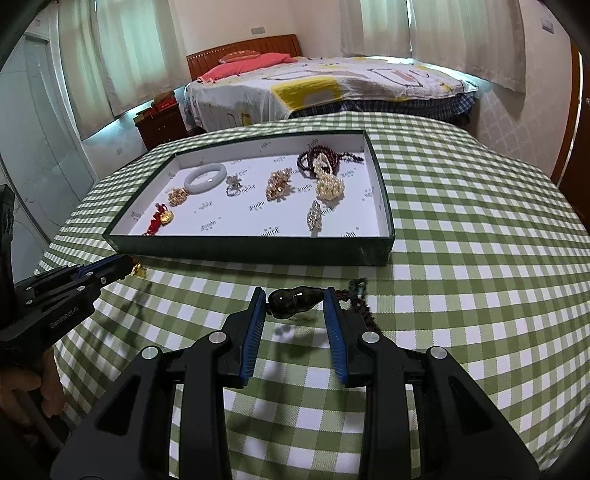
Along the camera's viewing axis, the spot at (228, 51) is 179.9 centimeters out.
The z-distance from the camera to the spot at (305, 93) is 55.2 centimeters.
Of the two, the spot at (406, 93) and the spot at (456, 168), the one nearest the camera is the spot at (456, 168).
